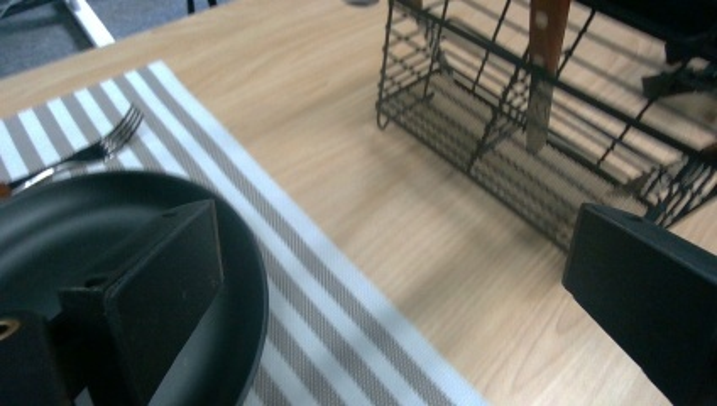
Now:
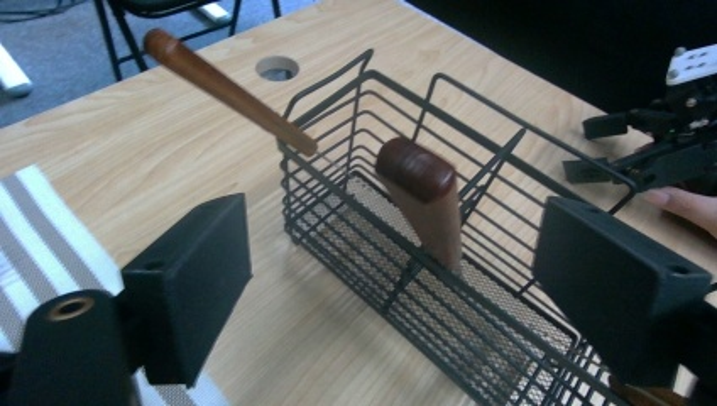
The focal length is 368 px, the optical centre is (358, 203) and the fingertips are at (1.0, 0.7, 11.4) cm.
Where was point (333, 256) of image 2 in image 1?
[426, 131]
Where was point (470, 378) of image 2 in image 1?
[556, 230]
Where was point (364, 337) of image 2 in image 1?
[445, 203]
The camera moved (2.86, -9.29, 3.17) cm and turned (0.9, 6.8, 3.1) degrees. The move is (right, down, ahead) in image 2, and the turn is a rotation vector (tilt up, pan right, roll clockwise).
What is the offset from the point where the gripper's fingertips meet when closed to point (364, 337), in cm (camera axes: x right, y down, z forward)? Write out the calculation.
Match in image 1: (445, 203)
Lens distortion: small
With the camera's turn undone = (445, 203) rotated by (-0.9, -6.8, -3.1) degrees = (400, 205)
Disparity in y = 205 - 337 = -132 px
Pixels from centre = 205 - 203 = 2 px
Depth = (focal length * move down - pixels from centre * move ahead) / disparity = (368 * (-9.29) - 2 * 3.17) / (-132) = (-3418.72 - 6.34) / (-132) = -3425.06 / (-132) = 25.9 cm
Right of the camera = (x - centre x) * depth / focal length = (364 - 358) * 25.9 / 368 = 0.4 cm
Down from the camera = (y - centre y) * depth / focal length = (337 - 203) * 25.9 / 368 = 9.4 cm
Offset = (right, down, depth) - fingertips = (0.4, 9.4, 25.9) - (1.0, 0.7, 11.4) = (-0.6, 8.7, 14.5) cm
Between the fingers? no
